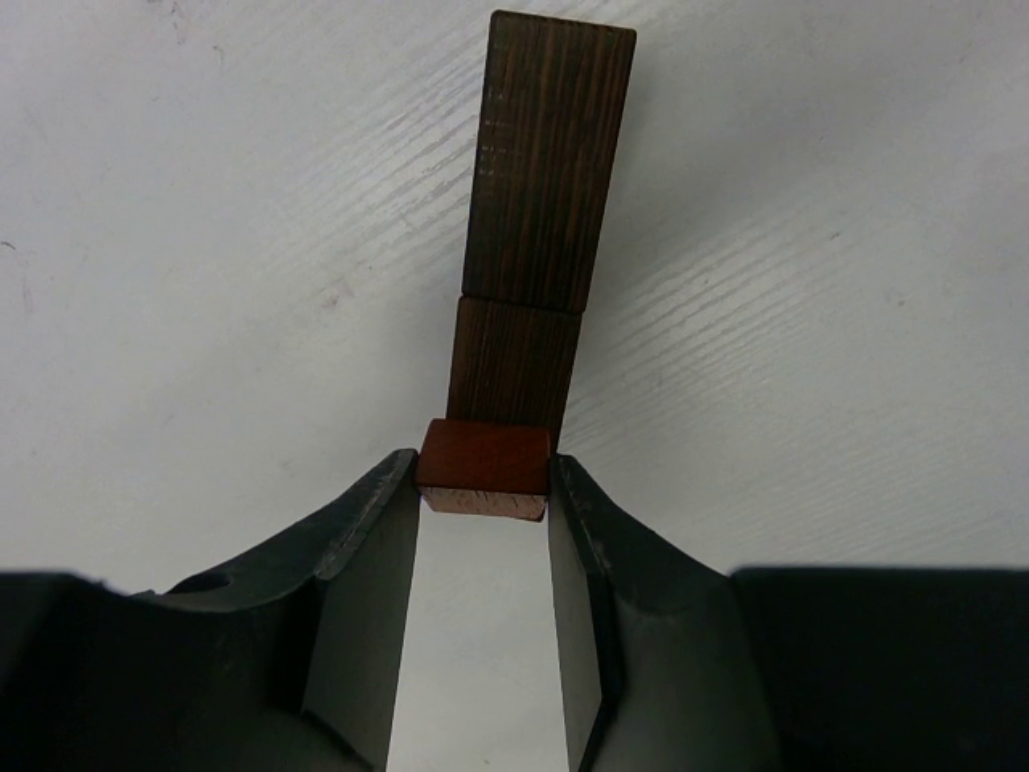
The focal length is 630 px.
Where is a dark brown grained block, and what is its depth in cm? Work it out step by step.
Position in the image: (555, 84)
Edges: (476, 152), (609, 172)
Apparent span = √((609 − 476)² + (172 − 152)²) = 134 px
Actual span ≈ 2.9 cm
Depth = focal length × actual span ÷ apparent span = 630 × 2.9 ÷ 134 = 13.6 cm
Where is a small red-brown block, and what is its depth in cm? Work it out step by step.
Position in the image: (476, 467)
Edges: (479, 514), (486, 423)
Apparent span = √((486 − 479)² + (514 − 423)²) = 91 px
Actual span ≈ 2.2 cm
Depth = focal length × actual span ÷ apparent span = 630 × 2.2 ÷ 91 = 15.2 cm
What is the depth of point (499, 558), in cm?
21.2
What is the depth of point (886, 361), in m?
0.171
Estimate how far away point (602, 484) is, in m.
0.196
